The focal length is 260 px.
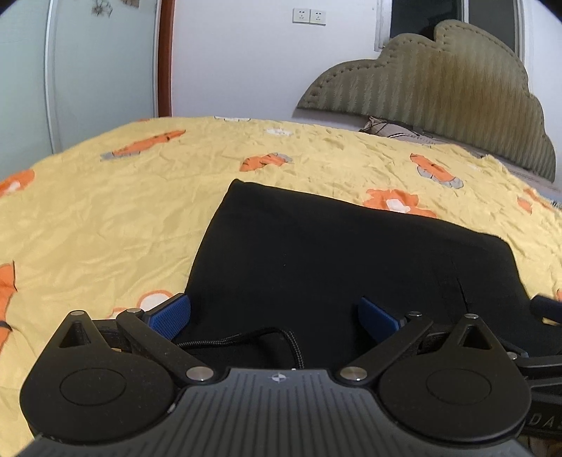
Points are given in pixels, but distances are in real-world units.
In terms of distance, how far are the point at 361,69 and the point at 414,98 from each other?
1.131 ft

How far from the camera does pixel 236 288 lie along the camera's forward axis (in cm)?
15.3

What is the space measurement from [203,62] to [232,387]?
1.618 metres

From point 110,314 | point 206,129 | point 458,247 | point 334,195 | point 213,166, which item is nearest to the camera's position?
point 110,314

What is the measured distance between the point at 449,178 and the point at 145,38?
1.514 meters

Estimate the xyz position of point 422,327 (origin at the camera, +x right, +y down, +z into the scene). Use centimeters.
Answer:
(5.4, 3.4, 8.3)

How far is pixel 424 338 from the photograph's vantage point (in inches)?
3.25

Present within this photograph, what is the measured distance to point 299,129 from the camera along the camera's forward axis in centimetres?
63.5

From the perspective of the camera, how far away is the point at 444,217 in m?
0.290

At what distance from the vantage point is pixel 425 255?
0.591 ft

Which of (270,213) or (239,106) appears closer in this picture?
(270,213)

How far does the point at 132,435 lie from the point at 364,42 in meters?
1.622

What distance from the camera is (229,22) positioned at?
108.5 centimetres

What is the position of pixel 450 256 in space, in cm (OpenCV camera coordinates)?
(13.7, 1.6, 17.6)

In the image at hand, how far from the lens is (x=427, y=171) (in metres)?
0.456

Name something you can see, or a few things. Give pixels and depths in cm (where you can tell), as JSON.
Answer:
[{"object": "padded olive headboard", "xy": [438, 102], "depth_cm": 117.6}, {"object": "yellow bedspread", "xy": [105, 218], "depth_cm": 22.8}, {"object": "black drawstring", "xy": [245, 339], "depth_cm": 12.6}, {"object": "pillow", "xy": [397, 129], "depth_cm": 107.6}, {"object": "black pants", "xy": [337, 260], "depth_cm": 17.7}, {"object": "glass door", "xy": [77, 77]}]

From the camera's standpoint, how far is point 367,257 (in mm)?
179

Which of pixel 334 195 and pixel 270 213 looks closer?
pixel 270 213
